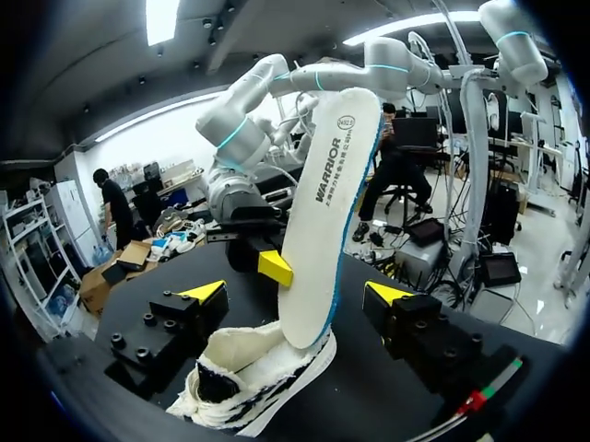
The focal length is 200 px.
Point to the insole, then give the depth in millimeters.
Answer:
[327, 212], 143 millimeters

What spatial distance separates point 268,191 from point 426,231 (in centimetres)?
105.8

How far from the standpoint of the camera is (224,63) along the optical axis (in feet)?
10.63

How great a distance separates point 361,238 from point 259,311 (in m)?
1.56

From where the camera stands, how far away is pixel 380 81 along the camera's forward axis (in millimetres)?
373

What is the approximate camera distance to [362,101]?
0.12 m

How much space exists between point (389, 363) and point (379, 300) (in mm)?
180

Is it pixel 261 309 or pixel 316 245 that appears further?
pixel 261 309

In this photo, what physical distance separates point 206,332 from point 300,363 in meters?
0.12

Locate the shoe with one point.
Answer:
[236, 378]

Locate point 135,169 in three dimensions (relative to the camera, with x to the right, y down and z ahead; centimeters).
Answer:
(-365.1, -104.6, 317.6)

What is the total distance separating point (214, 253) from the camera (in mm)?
518

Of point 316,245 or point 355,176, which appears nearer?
point 355,176

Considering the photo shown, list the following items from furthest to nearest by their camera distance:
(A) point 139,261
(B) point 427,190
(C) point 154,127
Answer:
(C) point 154,127
(B) point 427,190
(A) point 139,261

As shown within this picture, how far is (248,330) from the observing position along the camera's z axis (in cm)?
18.2

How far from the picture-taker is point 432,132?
1039 millimetres

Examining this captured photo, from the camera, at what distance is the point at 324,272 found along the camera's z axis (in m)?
0.14

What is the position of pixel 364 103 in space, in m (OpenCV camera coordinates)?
(0.048, -0.080, 0.116)

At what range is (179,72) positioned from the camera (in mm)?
2773
